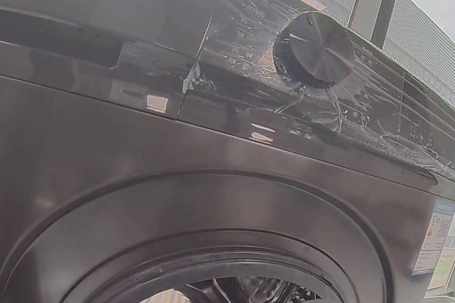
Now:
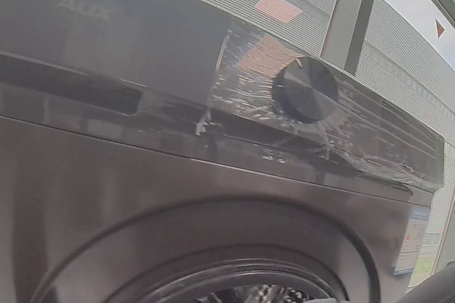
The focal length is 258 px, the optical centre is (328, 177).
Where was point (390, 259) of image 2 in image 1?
[407, 258]
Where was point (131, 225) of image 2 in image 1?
[108, 195]
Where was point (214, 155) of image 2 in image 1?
[205, 118]
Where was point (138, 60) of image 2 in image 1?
[126, 8]
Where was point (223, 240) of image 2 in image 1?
[215, 220]
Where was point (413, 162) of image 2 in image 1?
[438, 146]
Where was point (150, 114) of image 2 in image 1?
[134, 67]
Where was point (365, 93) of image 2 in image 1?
[386, 63]
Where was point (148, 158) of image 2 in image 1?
[129, 117]
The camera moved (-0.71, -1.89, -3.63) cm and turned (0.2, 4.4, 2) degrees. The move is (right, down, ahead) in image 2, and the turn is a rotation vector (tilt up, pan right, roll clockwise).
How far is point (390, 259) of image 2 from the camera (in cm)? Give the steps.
Match in image 1: (407, 258)
Lens distortion: small
Without the rotation = (407, 258) rotated by (-0.2, -4.4, -2) degrees = (389, 255)
Shift in y = 255 - 259 = -4 px, too small to triangulate
Depth by eye ≈ 36.4 cm
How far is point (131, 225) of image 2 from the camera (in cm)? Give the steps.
Match in image 1: (108, 195)
Lens distortion: too large to triangulate
Depth by eye ≈ 16.3 cm
